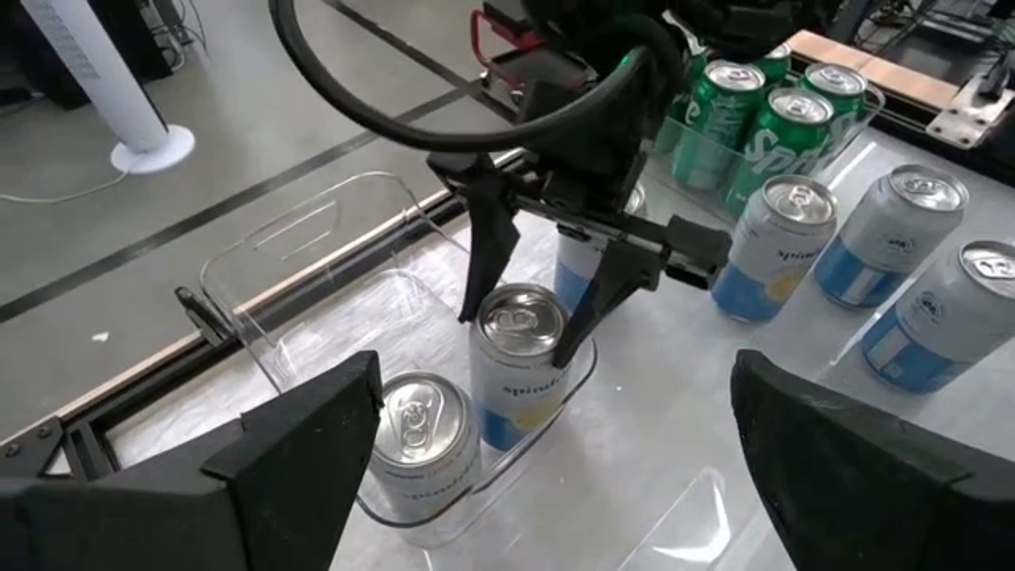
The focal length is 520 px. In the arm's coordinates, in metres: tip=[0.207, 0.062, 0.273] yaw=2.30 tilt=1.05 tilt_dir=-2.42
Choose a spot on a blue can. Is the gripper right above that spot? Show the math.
Blue can: pixel (519, 368)
Going straight down, the gripper lands: below the image
Gap right in the image ≈ -0.006 m
Gap up in the image ≈ 0.100 m
Image right, in the arm's axes = (cos(yaw), sin(yaw)) = (cos(2.30), sin(2.30)) = (-0.666, 0.746)
Image up, in the arm's axes = (-sin(yaw), cos(yaw)) = (-0.746, -0.666)
Move = gap right × image right + gap up × image up = -0.006 × (-0.666, 0.746) + 0.100 × (-0.746, -0.666) = (-0.071, -0.071) m
Goal = tip + move = (0.207, 0.062) + (-0.071, -0.071) = (0.136, -0.009) m
Length of the move = √((-0.071)² + (-0.071)²) = 0.100 m
Lined up (within 0.02 m)? 0.100 ≥ 0.02, so no
